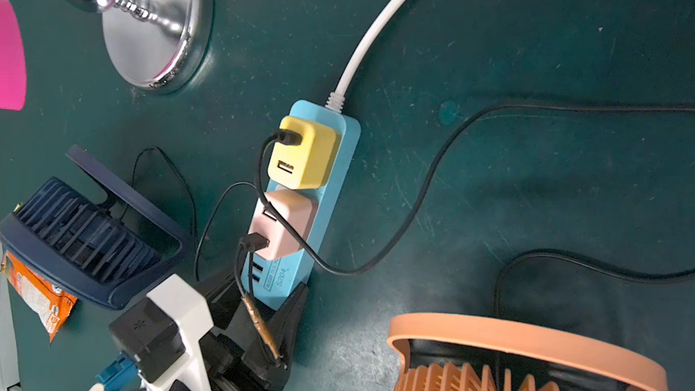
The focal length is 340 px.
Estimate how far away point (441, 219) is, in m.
0.250
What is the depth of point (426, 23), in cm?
24.5
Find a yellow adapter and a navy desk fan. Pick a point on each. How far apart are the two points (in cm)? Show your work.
Yellow adapter: pixel (301, 163), depth ≈ 23.4 cm
Navy desk fan: pixel (63, 233), depth ≈ 30.4 cm
Offset in the image plane ≈ 21.5 cm
Depth offset = 30.4 - 23.4 = 7.0 cm
Straight-line distance = sqrt(offset in the image plane^2 + depth offset^2) = sqrt(21.5^2 + 7.0^2) = 22.6 cm
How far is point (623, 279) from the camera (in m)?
0.204
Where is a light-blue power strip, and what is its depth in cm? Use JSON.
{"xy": [284, 274], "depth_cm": 28.7}
